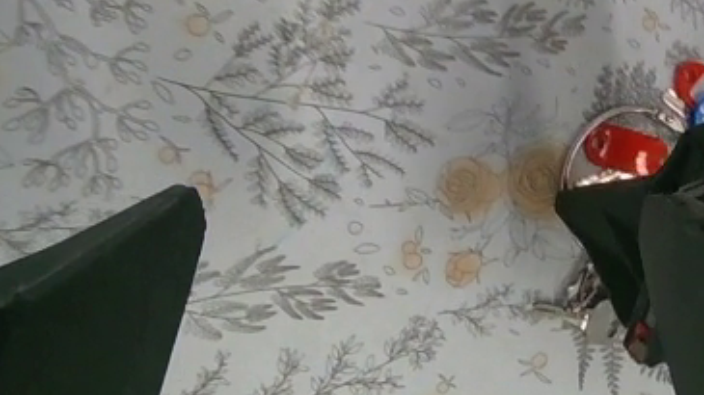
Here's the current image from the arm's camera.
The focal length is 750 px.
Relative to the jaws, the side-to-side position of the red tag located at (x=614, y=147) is 0.094 m right.
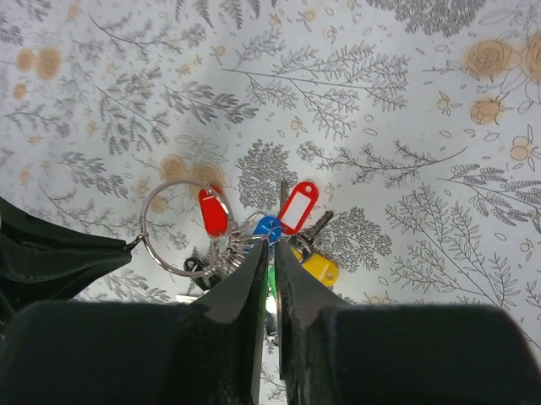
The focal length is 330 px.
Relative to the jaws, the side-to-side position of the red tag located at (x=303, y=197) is 0.025 m right.
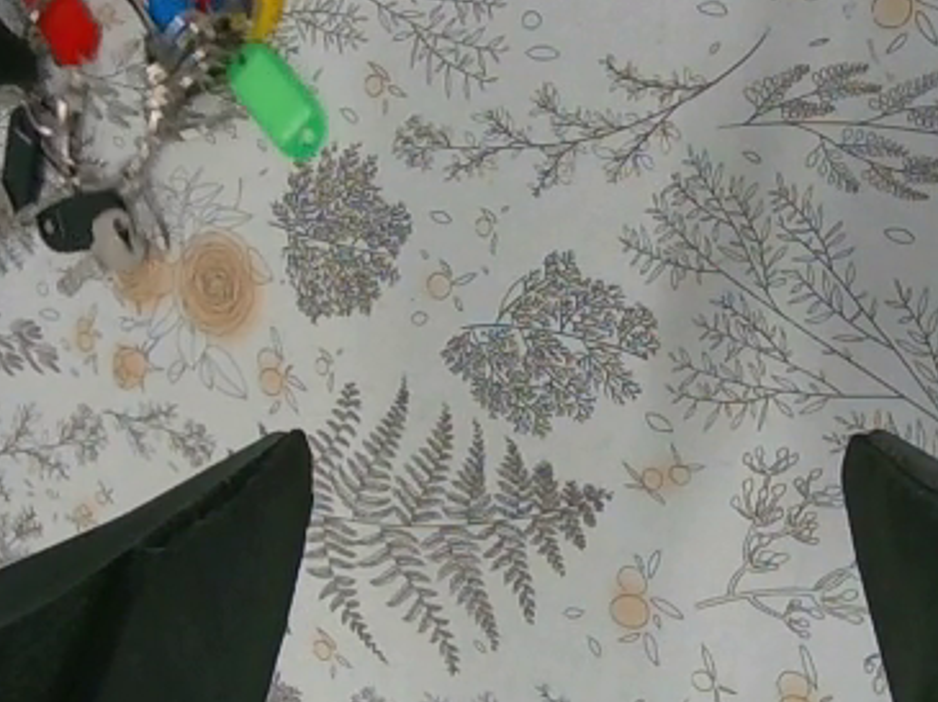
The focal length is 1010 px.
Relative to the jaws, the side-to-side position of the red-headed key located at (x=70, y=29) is 0.204 m left.
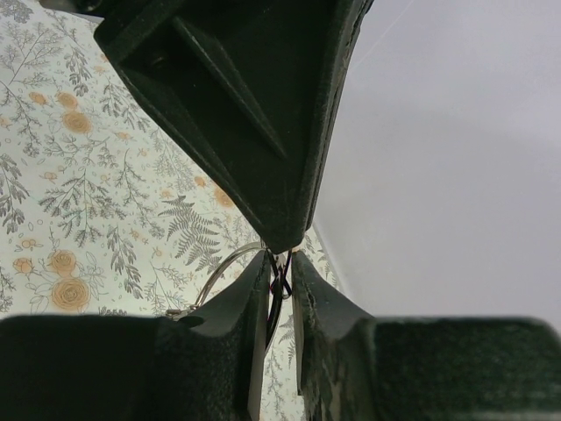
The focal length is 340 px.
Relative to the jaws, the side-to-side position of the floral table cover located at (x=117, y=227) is 0.230 m left.
